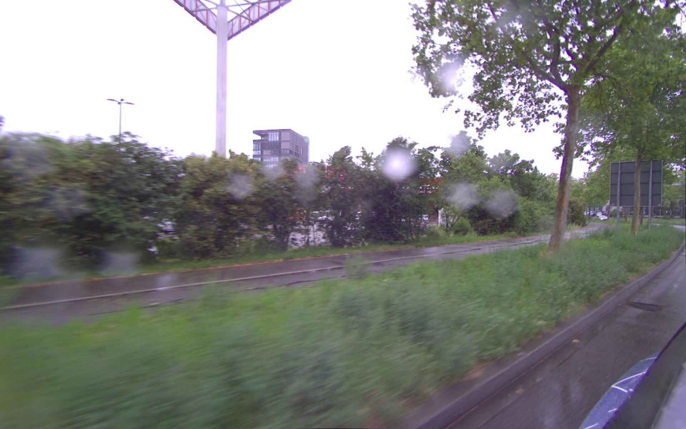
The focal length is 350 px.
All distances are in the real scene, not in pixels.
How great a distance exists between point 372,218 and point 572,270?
1090cm

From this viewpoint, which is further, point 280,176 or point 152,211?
point 280,176

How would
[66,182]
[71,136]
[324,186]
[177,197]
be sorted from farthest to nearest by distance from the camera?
[324,186] → [177,197] → [71,136] → [66,182]

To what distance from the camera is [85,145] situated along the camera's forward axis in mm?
9088

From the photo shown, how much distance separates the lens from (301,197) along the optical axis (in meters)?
13.8

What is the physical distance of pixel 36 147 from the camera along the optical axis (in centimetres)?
798

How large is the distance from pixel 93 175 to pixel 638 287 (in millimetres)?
12052

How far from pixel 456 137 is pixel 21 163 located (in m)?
35.1

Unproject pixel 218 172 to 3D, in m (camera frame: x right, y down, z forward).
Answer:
(-3.49, -1.07, 10.34)

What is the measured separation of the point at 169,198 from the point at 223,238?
190cm

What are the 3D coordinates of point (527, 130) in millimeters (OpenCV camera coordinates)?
(7643, -3085, 14297)

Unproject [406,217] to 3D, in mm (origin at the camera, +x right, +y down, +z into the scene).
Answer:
(3202, 312, 16764)

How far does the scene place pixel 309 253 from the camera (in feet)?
38.6

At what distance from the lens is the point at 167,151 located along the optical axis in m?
10.6

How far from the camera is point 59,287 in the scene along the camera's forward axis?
7.59 metres

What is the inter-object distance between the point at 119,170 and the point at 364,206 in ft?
29.2

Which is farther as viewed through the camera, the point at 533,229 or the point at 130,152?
the point at 533,229

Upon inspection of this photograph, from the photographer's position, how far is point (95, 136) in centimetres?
969

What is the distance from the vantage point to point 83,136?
9468 millimetres

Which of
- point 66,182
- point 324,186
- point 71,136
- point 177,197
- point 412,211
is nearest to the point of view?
point 66,182

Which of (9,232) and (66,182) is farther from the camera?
(66,182)

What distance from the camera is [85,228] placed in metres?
8.46

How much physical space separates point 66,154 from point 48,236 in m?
1.84
